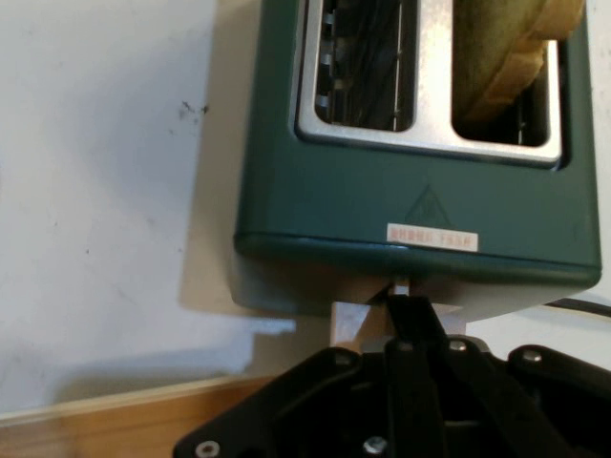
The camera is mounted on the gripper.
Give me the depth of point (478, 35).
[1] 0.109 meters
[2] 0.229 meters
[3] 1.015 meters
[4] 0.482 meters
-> 2
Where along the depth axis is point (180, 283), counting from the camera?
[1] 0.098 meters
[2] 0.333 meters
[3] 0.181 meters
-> 2
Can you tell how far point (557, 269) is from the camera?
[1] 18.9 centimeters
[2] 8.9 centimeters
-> 1
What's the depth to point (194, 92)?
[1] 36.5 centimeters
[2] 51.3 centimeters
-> 1
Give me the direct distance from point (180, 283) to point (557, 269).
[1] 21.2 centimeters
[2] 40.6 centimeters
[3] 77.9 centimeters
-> 1
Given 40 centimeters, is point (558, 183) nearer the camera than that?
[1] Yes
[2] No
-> 1
